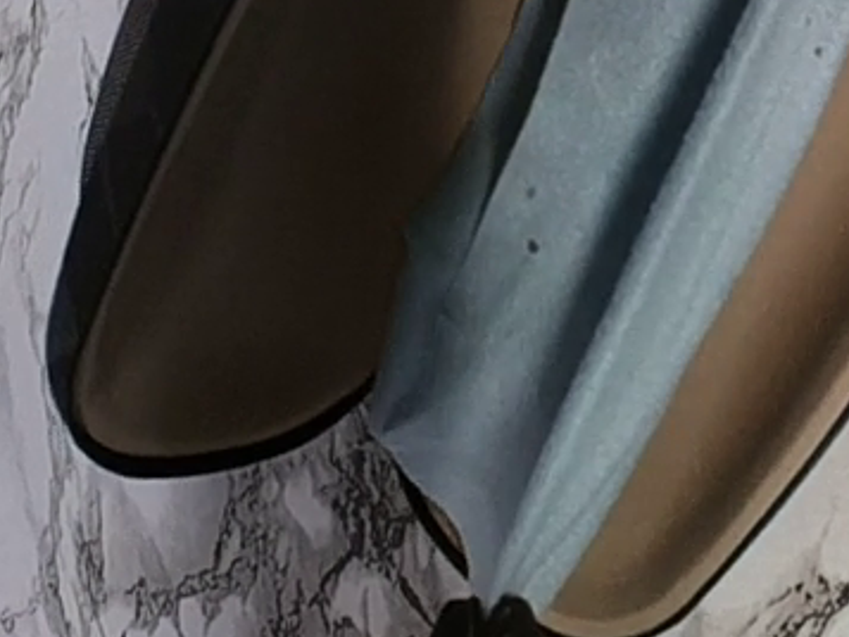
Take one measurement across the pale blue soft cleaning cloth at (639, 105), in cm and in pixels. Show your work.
Physical size ≈ 4.4 cm
Opposite edges: (505, 50), (793, 170)
Size in the image = √((793 - 505)² + (170 - 50)²) = 312 px
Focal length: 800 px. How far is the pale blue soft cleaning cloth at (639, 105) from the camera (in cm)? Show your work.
Distance = focal length · physical size / size in the image = 800 · 4.4 / 312 = 11.3 cm
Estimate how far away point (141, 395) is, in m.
0.087
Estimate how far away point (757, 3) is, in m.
0.100
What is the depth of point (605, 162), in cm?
10.8
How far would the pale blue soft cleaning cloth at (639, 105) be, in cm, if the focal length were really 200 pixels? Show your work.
Distance = focal length · physical size / size in the image = 200 · 4.4 / 312 = 2.8 cm
